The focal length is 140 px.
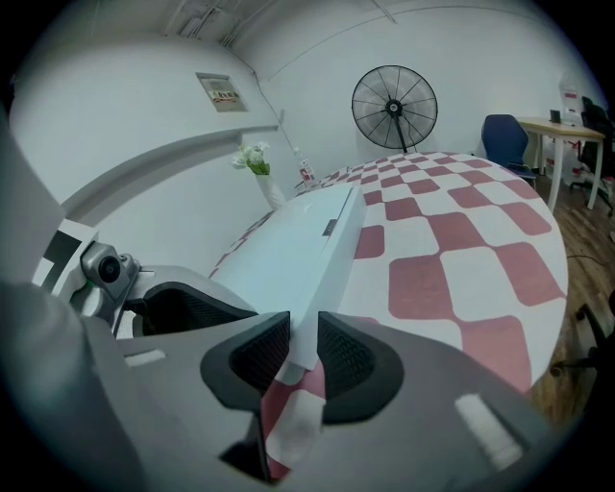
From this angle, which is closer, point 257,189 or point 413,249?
point 413,249

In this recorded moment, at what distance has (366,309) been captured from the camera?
0.464 ft

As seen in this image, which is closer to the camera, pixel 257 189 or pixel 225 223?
pixel 225 223

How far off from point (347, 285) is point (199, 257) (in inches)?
41.20

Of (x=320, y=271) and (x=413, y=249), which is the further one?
(x=413, y=249)

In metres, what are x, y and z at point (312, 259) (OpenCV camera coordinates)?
(0.009, 0.018, 0.156)

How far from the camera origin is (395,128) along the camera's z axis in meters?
1.016

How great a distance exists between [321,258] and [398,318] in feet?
0.320

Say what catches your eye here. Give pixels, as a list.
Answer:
- standing fan (394, 108)

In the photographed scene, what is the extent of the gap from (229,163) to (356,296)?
57.26 inches

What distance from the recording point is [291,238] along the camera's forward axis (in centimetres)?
20.5

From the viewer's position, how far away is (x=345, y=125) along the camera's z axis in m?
1.352

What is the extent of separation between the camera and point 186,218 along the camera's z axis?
834mm

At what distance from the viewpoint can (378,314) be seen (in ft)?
0.428

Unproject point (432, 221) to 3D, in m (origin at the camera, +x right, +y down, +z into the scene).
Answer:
(0.198, -0.033, 0.181)

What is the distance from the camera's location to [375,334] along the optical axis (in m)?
0.063

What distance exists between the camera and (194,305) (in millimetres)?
96

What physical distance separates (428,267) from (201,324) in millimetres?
236
